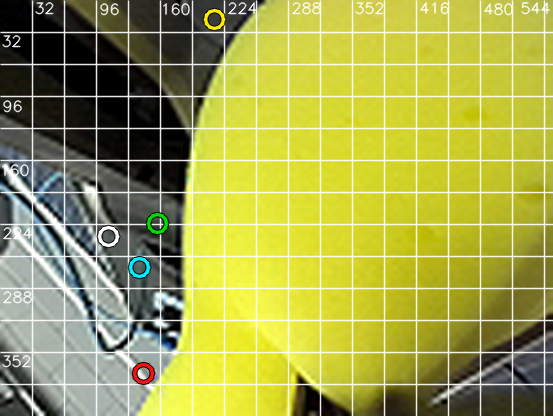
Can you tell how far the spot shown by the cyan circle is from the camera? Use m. 0.441
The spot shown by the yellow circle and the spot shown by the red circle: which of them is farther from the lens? spot shown by the red circle
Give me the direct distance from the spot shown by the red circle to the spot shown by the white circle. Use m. 0.772
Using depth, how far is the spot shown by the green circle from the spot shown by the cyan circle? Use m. 0.177
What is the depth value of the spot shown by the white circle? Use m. 0.455
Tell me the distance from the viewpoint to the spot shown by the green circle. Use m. 0.288
